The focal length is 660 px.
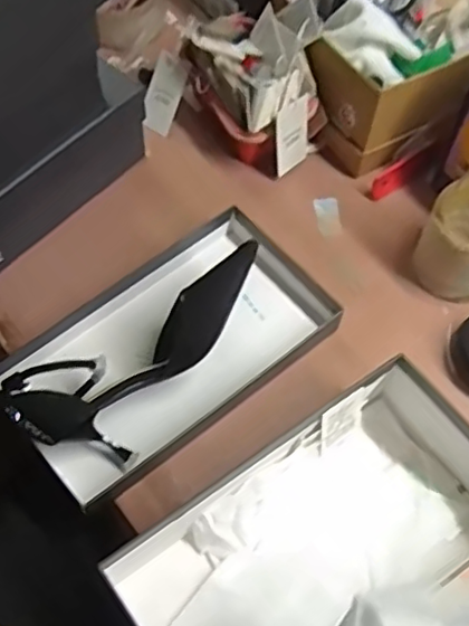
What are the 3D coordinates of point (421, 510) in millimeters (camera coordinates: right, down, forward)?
(157, 167, 552)

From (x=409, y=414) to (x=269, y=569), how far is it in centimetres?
18.8

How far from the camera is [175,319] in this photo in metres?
0.614

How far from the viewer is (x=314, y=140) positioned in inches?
31.17

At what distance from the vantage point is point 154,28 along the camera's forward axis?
0.890 meters

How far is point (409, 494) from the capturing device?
1.856 ft

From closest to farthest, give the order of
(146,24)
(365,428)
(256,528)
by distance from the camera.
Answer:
1. (256,528)
2. (365,428)
3. (146,24)

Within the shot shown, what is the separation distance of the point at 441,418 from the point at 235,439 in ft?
0.609

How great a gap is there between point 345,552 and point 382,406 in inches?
5.45

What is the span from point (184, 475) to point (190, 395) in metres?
0.077

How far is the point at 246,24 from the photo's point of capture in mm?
810

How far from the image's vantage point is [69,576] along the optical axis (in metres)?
0.584

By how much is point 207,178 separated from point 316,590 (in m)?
0.463

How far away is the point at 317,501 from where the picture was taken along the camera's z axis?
563 millimetres

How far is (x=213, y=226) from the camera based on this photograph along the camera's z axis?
0.699 m

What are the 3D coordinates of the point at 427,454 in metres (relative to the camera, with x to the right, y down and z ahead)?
(0.169, 0.126, 0.585)

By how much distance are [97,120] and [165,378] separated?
26.9 centimetres

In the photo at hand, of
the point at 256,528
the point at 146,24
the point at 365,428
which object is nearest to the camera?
the point at 256,528

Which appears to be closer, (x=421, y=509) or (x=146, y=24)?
(x=421, y=509)

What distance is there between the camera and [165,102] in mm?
782

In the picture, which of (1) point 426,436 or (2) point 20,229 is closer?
(1) point 426,436

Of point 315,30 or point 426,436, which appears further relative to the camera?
point 315,30

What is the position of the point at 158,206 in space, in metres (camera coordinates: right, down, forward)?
(-0.087, -0.115, 0.760)
